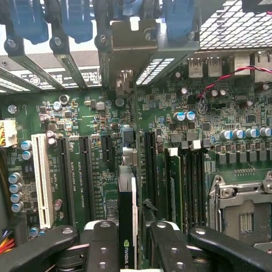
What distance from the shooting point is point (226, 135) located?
223 millimetres

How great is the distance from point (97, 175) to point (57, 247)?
0.127m

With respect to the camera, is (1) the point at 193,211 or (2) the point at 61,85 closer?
(2) the point at 61,85

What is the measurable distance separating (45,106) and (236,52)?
0.174 meters

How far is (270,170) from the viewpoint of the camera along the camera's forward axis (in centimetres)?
23.5

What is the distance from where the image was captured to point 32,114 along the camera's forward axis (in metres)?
0.201

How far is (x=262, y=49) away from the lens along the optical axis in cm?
19.1

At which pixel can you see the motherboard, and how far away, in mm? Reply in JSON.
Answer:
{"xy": [86, 147], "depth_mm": 208}

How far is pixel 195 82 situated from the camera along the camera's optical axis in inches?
8.40

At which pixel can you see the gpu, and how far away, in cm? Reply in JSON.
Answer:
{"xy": [128, 195], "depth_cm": 13.5}

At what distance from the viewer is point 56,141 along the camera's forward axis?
0.660 ft

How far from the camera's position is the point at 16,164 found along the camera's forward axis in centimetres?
20.1

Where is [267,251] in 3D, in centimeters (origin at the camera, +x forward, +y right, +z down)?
(23.6, 13.4, 11.9)

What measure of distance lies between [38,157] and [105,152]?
61 millimetres

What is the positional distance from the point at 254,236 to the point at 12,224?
0.777 ft

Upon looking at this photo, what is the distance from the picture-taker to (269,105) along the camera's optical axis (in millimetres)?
231

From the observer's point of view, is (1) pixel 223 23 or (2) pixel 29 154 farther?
(2) pixel 29 154

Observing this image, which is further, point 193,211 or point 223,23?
point 193,211

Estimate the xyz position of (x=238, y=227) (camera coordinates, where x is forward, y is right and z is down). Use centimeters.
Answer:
(23.2, 10.4, 9.3)
